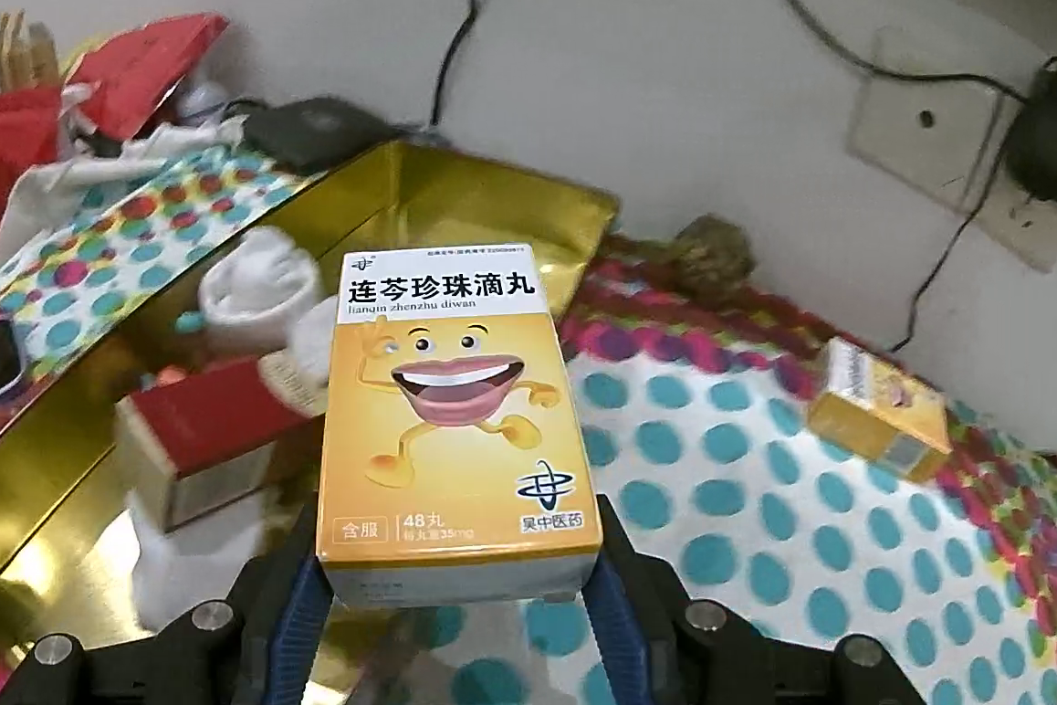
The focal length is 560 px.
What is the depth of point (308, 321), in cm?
20.1
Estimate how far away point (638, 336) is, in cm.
29.6
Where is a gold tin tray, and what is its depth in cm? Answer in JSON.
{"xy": [30, 537], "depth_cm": 17.0}
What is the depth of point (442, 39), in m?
0.391
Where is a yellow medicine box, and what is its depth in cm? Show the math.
Position in the image: (456, 479)
Opposite edges: (325, 433), (575, 417)
Apparent size = √((575 − 325)² + (433 − 417)²) = 251 px
True size ≈ 5.0 cm
Depth = focal length × true size / apparent size = 560 × 5.0 / 251 = 11.2 cm
